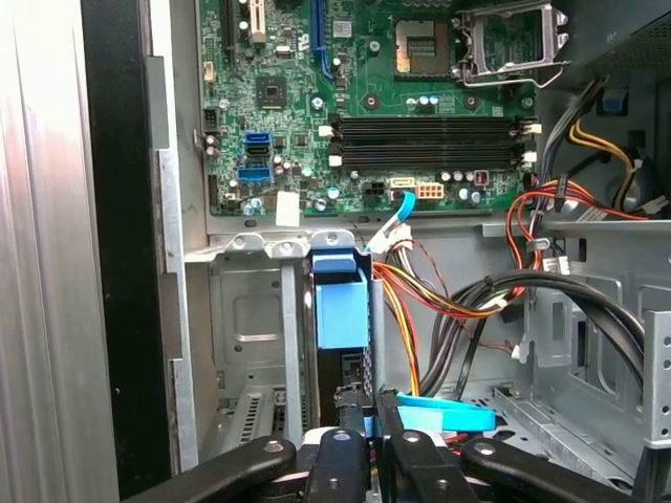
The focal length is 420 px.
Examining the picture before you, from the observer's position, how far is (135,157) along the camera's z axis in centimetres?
14.0

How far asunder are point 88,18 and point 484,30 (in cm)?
26.9

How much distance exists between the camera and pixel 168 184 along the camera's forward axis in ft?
0.484

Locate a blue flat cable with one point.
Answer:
(446, 416)

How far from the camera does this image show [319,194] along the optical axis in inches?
11.88

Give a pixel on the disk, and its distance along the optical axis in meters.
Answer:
(341, 315), 0.167 meters

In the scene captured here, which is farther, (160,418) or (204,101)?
(204,101)

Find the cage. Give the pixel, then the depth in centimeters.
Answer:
[246, 315], 32.0 centimeters

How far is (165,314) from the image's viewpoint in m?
0.148

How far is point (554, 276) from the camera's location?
0.250m

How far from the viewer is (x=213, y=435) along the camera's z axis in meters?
0.259

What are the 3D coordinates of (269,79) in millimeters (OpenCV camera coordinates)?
(-46, -126, 293)

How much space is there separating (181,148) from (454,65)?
20.3cm

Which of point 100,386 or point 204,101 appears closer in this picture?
point 204,101

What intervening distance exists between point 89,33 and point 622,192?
325 mm

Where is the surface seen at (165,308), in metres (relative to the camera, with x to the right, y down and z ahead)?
(-0.061, 0.019, 0.149)

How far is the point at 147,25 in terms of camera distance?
5.55 inches

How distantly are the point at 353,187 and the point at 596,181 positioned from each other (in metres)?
0.198

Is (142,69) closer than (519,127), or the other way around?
(142,69)

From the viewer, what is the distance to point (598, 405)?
0.258 m
